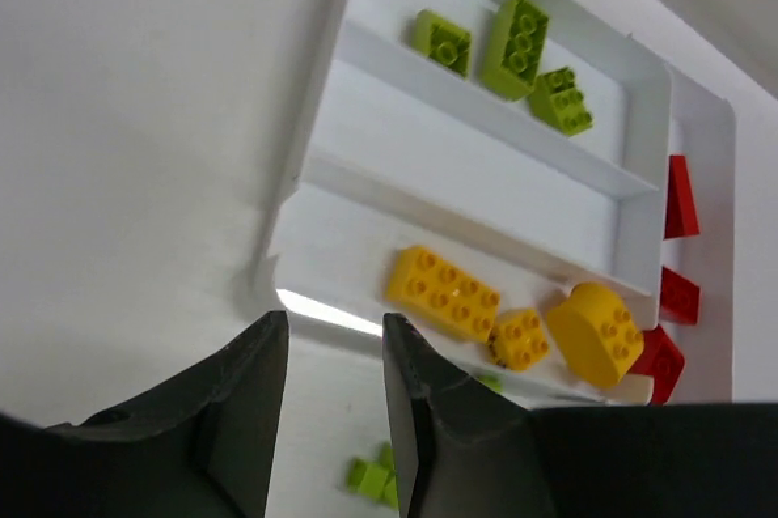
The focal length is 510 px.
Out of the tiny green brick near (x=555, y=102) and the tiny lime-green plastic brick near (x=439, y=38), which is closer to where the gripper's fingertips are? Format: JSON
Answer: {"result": "tiny lime-green plastic brick"}
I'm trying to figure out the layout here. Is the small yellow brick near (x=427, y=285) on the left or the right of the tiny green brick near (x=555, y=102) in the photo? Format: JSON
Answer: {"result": "left"}
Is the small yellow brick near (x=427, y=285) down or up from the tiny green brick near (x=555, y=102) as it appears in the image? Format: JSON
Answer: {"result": "down"}
